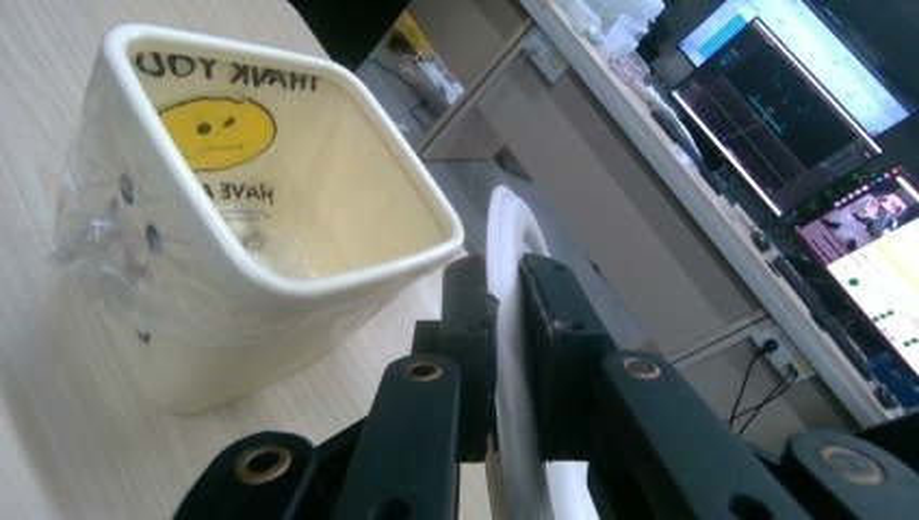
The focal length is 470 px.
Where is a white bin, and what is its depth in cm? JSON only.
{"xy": [256, 215], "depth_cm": 37.4}
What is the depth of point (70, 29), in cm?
37.3
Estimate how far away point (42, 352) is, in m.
0.244
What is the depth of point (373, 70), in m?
2.069
